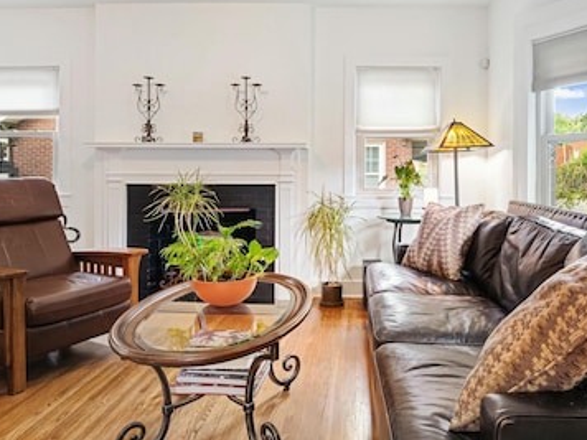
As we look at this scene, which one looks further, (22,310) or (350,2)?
(350,2)

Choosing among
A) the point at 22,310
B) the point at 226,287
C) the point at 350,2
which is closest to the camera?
the point at 226,287

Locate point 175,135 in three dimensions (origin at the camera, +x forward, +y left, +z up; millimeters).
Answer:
(4302, 1036, 769)

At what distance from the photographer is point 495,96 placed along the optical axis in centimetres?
384

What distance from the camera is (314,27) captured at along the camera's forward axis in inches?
161

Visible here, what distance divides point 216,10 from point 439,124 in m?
2.24

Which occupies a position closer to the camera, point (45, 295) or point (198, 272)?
point (198, 272)

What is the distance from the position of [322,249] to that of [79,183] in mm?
2337

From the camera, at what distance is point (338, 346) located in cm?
303

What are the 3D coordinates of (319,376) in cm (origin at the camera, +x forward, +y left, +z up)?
(260, -15, -84)

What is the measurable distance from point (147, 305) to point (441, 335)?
127 cm

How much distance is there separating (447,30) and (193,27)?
2.28 meters

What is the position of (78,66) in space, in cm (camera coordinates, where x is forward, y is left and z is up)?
(447, 196, 143)

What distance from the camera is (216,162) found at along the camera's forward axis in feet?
13.9

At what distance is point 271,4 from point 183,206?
1.93 metres

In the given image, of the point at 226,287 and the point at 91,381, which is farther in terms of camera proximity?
the point at 91,381

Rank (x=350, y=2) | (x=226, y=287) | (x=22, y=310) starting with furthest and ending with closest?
(x=350, y=2) → (x=22, y=310) → (x=226, y=287)

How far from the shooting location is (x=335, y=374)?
8.59 ft

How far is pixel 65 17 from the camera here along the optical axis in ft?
14.5

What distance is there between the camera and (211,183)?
4257mm

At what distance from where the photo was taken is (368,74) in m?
4.17

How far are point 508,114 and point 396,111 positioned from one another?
1007 mm

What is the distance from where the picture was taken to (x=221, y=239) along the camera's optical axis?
84.5 inches
